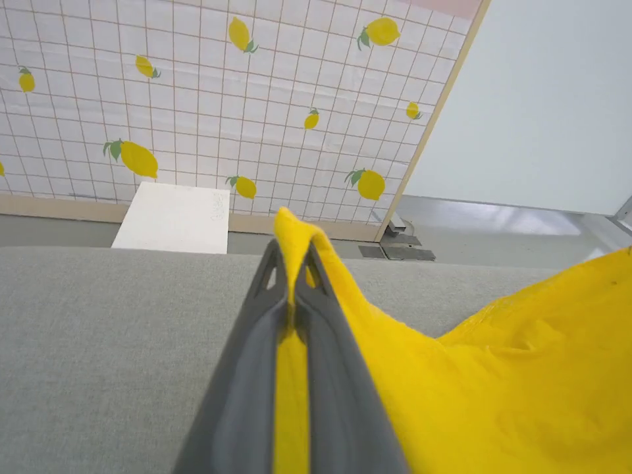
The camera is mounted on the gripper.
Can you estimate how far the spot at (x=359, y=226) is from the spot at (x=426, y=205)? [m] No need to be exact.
~0.42 m

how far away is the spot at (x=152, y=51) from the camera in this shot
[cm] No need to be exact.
~56 cm

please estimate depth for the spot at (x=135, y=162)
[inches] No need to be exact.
~27 in

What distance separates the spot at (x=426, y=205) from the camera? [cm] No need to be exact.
~125 cm

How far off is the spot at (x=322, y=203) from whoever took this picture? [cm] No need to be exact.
~87 cm

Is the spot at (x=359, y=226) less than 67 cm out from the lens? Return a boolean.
false

